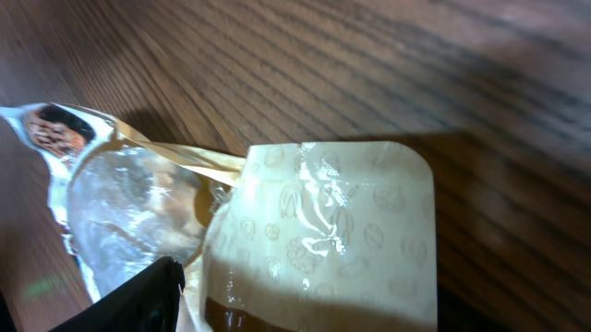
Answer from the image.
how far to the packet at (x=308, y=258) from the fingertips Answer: ~0.015 metres
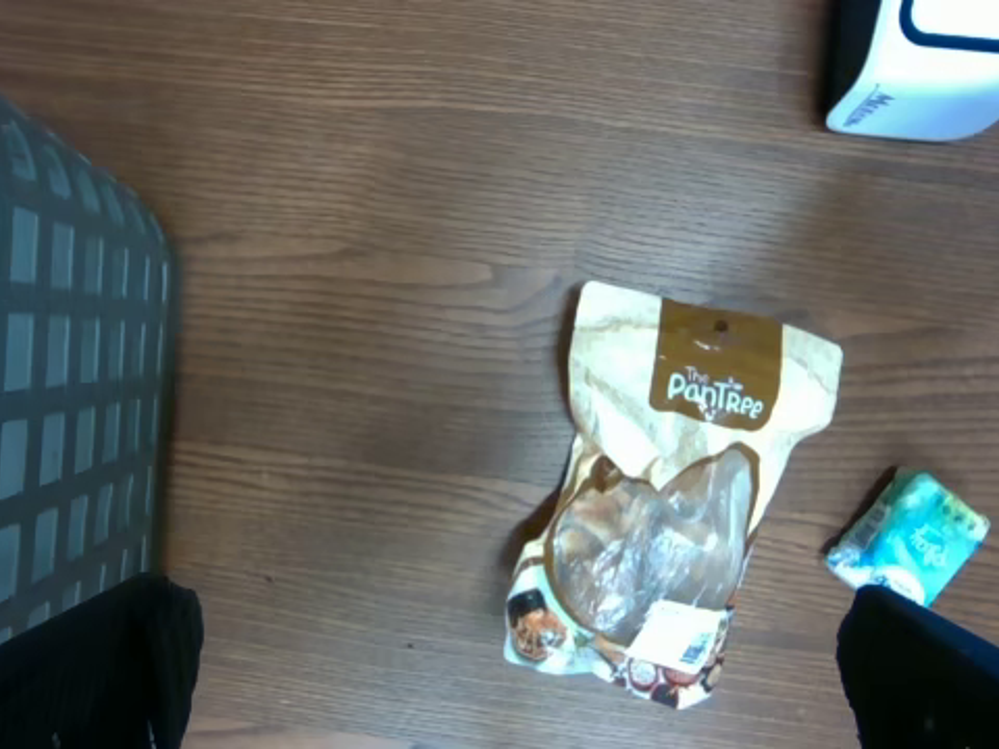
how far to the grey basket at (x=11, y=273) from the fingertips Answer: ~0.221 metres
